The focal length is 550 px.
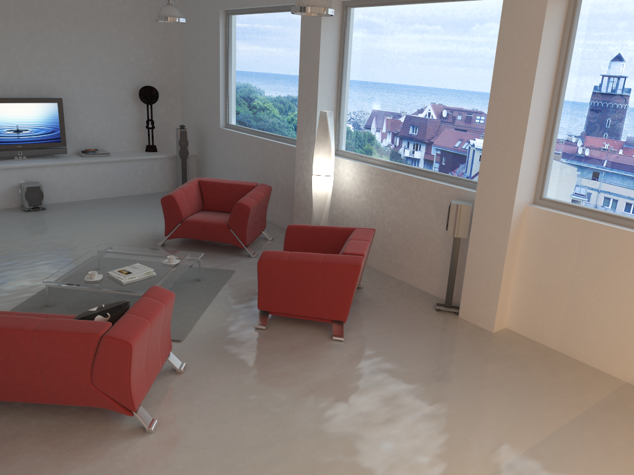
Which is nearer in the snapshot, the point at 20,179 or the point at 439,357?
the point at 439,357

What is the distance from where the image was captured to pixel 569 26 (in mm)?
4411

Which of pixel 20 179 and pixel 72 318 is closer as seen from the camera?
pixel 72 318

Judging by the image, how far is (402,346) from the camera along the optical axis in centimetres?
476

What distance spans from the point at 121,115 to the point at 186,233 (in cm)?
382

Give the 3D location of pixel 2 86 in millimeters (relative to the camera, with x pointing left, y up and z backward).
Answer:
(4728, 2273, -8246)

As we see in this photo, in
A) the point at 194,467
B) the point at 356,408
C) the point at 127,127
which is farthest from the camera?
the point at 127,127

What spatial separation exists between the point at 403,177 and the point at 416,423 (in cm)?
293

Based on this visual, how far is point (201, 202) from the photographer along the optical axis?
7.26 m

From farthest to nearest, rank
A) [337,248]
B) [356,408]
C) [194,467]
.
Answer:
[337,248] → [356,408] → [194,467]

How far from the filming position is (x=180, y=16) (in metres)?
6.98

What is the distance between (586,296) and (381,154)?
2.75 metres

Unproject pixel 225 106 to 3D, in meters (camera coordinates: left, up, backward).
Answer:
(1.50, 2.14, -8.95)

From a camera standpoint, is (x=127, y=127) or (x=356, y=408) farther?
(x=127, y=127)

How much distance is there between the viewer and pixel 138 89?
31.2ft

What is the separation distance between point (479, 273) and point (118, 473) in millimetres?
3446

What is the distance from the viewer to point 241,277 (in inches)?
239

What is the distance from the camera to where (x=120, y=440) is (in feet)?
11.3

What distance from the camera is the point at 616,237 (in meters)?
4.27

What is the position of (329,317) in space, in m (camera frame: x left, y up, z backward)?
(-0.11, -0.71, -4.86)

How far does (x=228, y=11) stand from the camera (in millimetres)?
8451

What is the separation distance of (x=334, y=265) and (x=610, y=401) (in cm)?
234

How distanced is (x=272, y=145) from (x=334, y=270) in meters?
3.66
